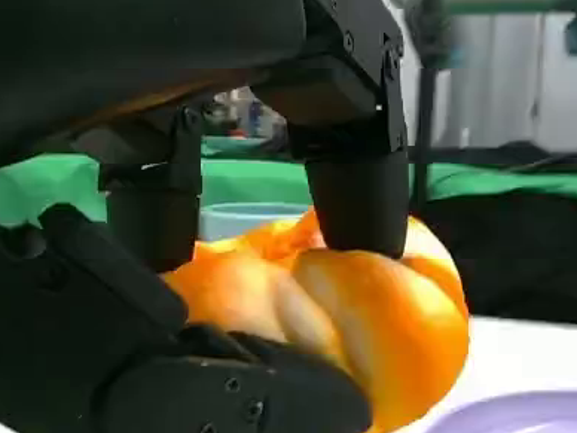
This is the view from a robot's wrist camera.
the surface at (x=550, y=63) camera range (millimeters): 1840
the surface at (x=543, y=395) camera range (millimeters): 298
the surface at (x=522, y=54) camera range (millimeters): 1819
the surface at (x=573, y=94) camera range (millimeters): 1823
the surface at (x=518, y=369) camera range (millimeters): 392
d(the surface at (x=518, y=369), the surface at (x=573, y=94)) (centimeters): 169.2
